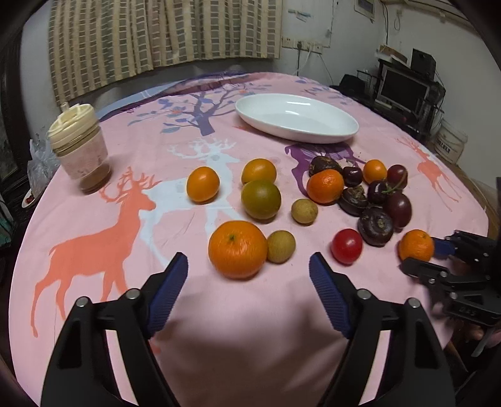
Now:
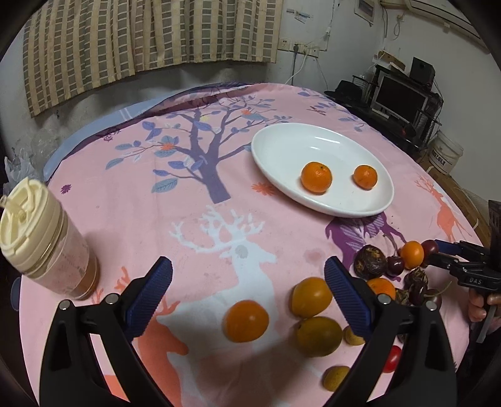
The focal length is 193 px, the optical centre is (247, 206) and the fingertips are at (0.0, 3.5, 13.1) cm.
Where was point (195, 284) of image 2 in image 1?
[176, 172]
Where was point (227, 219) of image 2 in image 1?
[209, 141]
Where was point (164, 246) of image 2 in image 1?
[161, 156]
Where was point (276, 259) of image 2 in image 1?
[240, 161]
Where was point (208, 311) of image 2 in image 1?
[180, 185]
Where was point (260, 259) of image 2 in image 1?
[227, 161]
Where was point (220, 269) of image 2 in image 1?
[196, 165]
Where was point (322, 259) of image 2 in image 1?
[277, 163]
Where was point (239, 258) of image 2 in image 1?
[212, 160]
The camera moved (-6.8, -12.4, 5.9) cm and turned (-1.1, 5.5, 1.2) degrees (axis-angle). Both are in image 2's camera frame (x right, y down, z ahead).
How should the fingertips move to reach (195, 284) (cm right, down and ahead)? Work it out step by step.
Same point in image 1: (176, 172)
Lens distortion: too large to triangulate
Depth by eye ≈ 17.3 cm
Right of the camera ≈ -5.1 cm
Down from the camera ≈ 7.7 cm
Offset = (right, down, depth) − fingertips = (-5.1, 7.7, 17.3) − (0.0, 3.5, 13.1) = (-5.1, 4.2, 4.2) cm
Between the fingers? no
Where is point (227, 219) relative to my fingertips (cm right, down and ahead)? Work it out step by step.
Same point in image 1: (209, 141)
Lens distortion: small
Corrected for the turn = (209, 141) rotated by (1.1, -5.5, -1.2) degrees = (188, 136)
Parallax in y = 136 − 219 = -83 px
Pixels from centre = 136 − 206 = -70 px
Depth = (focal length × move down − pixels from centre × move ahead) / parallax = (193 × (-12.4) − (-70) × 5.9) / (-83) = (-2393.2 − (-413)) / (-83) = -1980.2 / (-83) = 23.9 cm
Right of the camera = (x − centre x) × depth / focal length = (227 − 247) × 23.9 / 193 = -2.5 cm
Down from the camera = (y − centre y) × depth / focal length = (219 − 206) × 23.9 / 193 = 1.6 cm
Offset = (right, down, depth) − fingertips = (-2.5, 1.6, 23.9) − (0.0, 3.5, 13.1) = (-2.5, -1.9, 10.8) cm
Between the fingers? no
